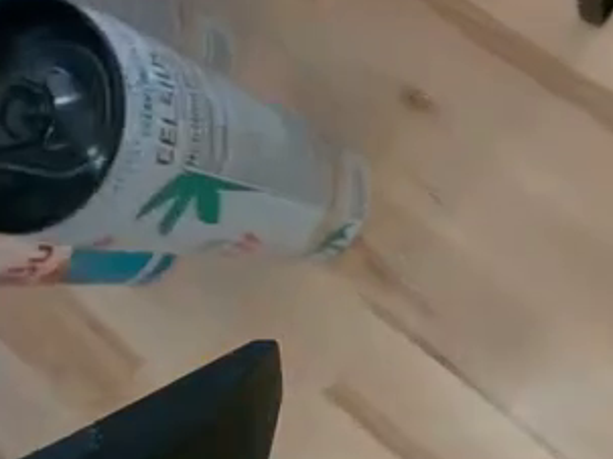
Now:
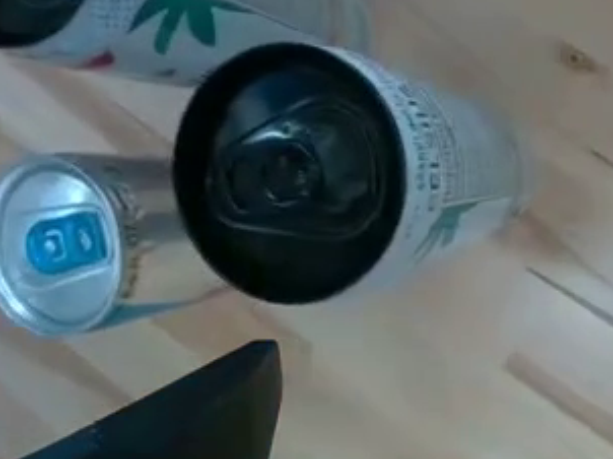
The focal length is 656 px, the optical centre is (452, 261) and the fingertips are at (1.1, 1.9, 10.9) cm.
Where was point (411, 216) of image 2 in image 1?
[128, 156]
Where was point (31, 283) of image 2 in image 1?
out of view
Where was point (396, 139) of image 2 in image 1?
[118, 83]
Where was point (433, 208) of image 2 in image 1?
[166, 162]
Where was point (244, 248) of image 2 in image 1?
out of view
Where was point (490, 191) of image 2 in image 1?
[275, 187]
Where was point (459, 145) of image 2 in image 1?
[223, 123]
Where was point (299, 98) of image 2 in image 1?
[49, 51]
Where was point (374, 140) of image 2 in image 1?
[106, 88]
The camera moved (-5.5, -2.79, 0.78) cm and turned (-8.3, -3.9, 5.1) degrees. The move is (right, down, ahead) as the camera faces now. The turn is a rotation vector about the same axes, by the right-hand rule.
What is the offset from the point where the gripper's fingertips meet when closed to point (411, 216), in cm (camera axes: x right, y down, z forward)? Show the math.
Match in image 1: (128, 156)
Lens distortion: small
Without the rotation = (128, 156) rotated by (8.3, 3.9, -5.1) degrees = (161, 88)
Disparity in x = 161 - 411 = -250 px
Pixels from centre = 161 - 452 = -291 px
Depth = (focal length × move right - pixels from centre × move ahead) / disparity = (656 × (-5.5) - (-291) × 0.78) / (-250) = (-3608 - (-226.98)) / (-250) = -3381.02 / (-250) = 13.5 cm
Right of the camera = (x - centre x) × depth / focal length = (411 - 452) × 13.5 / 656 = -0.8 cm
Down from the camera = (y - centre y) × depth / focal length = (216 - 261) × 13.5 / 656 = -0.9 cm
Offset = (right, down, depth) - fingertips = (-0.8, -0.9, 13.5) - (1.1, 1.9, 10.9) = (-1.9, -2.8, 2.6) cm
Between the fingers? no
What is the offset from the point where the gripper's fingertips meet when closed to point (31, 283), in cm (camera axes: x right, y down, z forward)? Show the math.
Match in image 1: out of view, so can't triangulate
Depth ≈ 18.7 cm
Right of the camera ≈ -12.2 cm
Down from the camera ≈ 0.6 cm
Offset = (right, down, depth) - fingertips = (-12.2, 0.6, 18.7) - (1.1, 1.9, 10.9) = (-13.3, -1.3, 7.8) cm
Between the fingers? no
